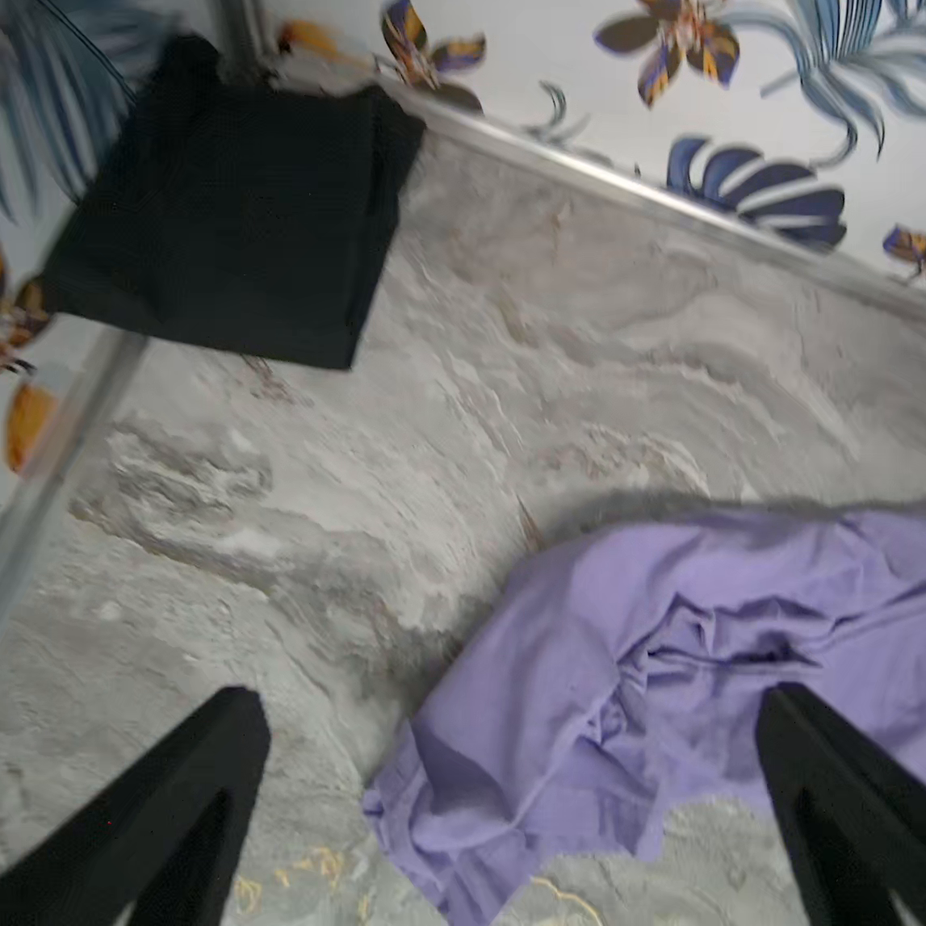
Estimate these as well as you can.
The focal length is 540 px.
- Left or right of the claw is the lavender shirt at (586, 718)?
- Right.
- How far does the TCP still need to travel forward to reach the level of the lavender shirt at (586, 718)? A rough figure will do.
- 14 cm.
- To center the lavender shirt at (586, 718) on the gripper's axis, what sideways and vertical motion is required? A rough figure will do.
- Right: 4 cm, down: 20 cm.
